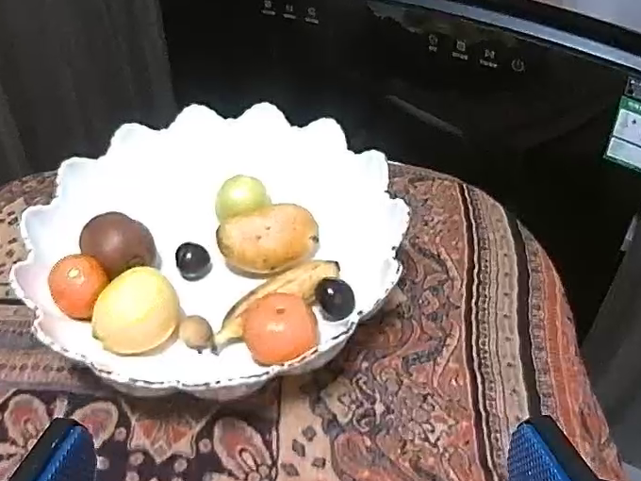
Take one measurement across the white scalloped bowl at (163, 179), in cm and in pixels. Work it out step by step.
True size ~ 27.0 cm
Opposite edges: (35, 312), (387, 187)
Size in pixels = sqrt((387 - 35)**2 + (312 - 187)**2) = 374 px
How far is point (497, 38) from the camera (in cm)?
46.6
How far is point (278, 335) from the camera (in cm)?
35.1
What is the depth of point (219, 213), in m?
0.455
